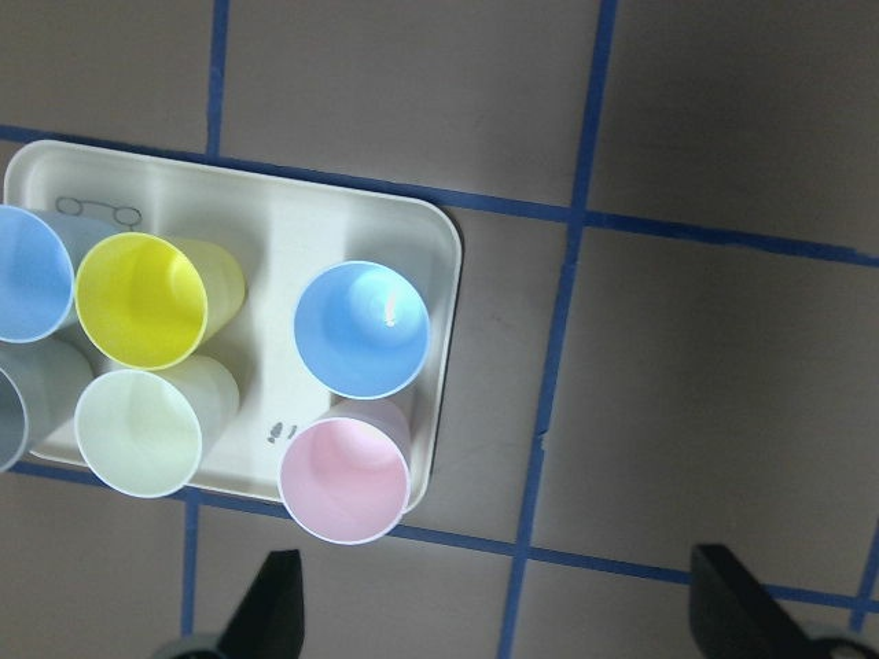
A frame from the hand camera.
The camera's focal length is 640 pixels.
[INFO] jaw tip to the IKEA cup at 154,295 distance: 12 inches
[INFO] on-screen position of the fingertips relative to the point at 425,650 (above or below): above
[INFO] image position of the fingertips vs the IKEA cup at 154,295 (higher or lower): lower
